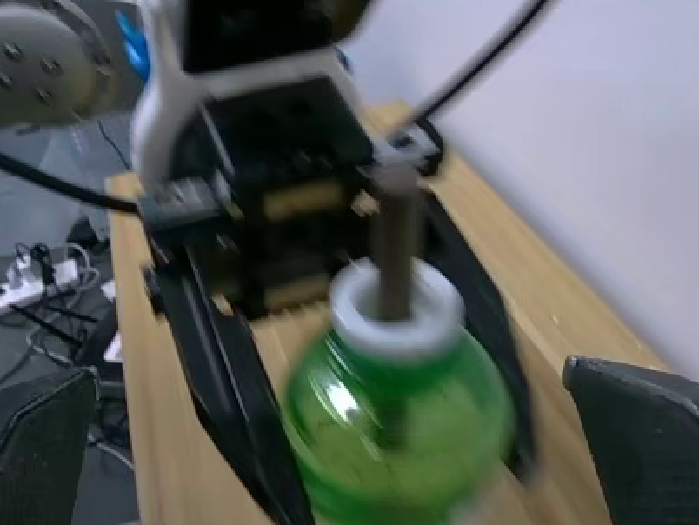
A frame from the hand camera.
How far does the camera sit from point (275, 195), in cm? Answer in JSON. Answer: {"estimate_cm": 15.4}
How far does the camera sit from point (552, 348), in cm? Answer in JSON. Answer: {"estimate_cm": 39.4}
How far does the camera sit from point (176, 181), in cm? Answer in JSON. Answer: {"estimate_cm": 17.6}
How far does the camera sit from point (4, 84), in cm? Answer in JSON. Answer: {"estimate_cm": 23.5}
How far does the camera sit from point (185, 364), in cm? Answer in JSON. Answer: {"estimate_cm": 16.1}
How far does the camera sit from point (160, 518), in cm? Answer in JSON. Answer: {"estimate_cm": 32.3}
